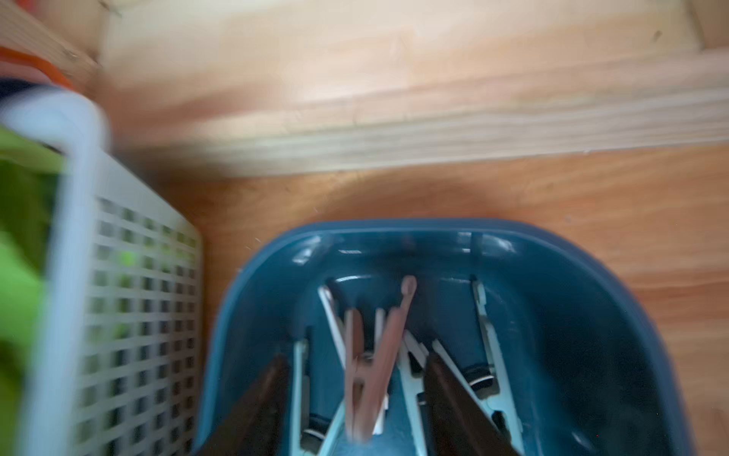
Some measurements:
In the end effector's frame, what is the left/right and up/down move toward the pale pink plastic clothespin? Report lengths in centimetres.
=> About 0.4 cm right and 3.9 cm down.
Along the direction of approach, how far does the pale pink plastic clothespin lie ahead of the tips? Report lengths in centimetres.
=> Roughly 2.3 cm.
